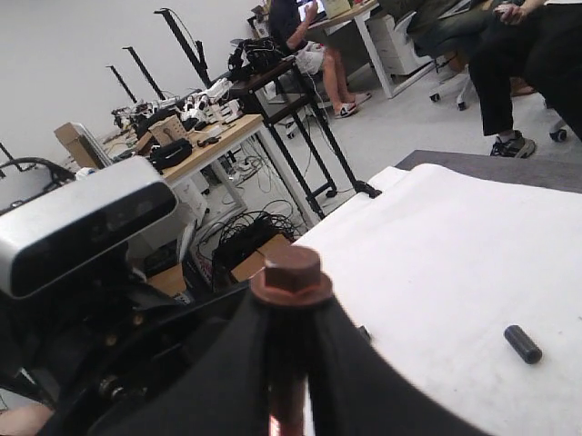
1. How far does the copper-coloured bolt located at (289, 272) lie from the point of view of this shot? Report lengths in metres. Format: JSON
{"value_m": 0.11}
2. Which one is less deep in the scene, the spot at (557, 344) or the spot at (244, 80)? Format: JSON
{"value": "spot at (557, 344)"}
3. Along the viewing direction, how far away is the spot at (180, 76)? Report lengths in metres. Format: JSON
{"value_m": 3.93}
4. Give the depth of the spot at (88, 64) relative to the camera. Report lengths in metres. Format: JSON
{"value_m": 3.69}
5. Between the copper-coloured bolt located at (289, 272) and the spot at (202, 237), what's the distance? Report lengths in metres. Format: JSON
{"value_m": 2.93}
